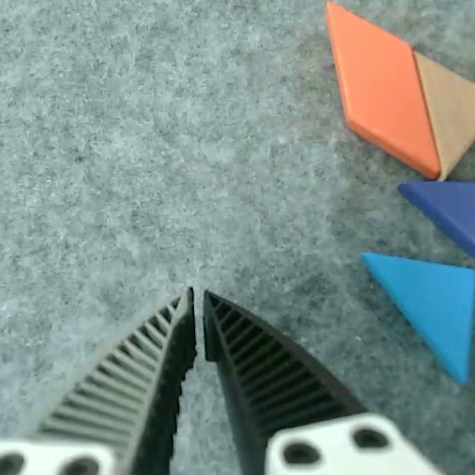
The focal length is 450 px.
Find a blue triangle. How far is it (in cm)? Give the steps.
Pixel: (434, 294)
Edges: (410, 321), (474, 272)
Span in pixels = √((474 - 410)² + (321 - 272)²) = 81 px
Physical span ≈ 2.3 cm
Depth = focal length · physical span / span in pixels = 450 · 2.3 / 81 = 12.8 cm
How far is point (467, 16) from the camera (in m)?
0.157
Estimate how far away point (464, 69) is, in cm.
15.3
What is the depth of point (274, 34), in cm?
16.8
